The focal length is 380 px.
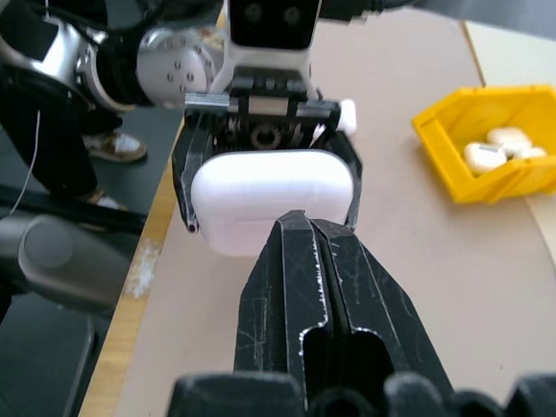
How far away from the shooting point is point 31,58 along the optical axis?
0.296 meters

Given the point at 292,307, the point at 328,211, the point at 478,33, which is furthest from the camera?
the point at 478,33

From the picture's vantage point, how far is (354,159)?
183mm

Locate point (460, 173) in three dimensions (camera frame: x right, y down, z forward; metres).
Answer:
(0.181, -0.035, 0.373)

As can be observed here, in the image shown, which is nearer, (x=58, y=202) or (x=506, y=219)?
(x=506, y=219)

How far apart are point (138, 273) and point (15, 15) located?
21.5cm

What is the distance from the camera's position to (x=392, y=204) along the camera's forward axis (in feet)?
1.269

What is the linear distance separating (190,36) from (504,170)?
0.298 m

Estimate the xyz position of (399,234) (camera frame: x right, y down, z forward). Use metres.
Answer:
(0.119, 0.026, 0.368)

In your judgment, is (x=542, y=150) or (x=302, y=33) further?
(x=542, y=150)

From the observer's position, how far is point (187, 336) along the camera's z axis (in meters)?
0.293

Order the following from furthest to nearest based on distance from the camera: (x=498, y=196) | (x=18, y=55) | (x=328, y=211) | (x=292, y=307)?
1. (x=498, y=196)
2. (x=18, y=55)
3. (x=328, y=211)
4. (x=292, y=307)

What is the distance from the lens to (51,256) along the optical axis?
42.4 centimetres

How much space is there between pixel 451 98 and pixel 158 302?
35.4cm

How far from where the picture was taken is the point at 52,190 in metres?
1.027

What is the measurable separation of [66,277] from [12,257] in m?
0.058

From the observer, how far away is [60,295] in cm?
44.1

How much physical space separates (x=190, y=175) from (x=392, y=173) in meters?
0.305

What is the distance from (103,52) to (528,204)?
446 millimetres

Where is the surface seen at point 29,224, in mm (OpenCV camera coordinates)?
(-278, 18, 424)

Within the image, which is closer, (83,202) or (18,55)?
(18,55)

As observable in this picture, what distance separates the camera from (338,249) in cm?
7.3

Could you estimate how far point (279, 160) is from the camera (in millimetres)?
133
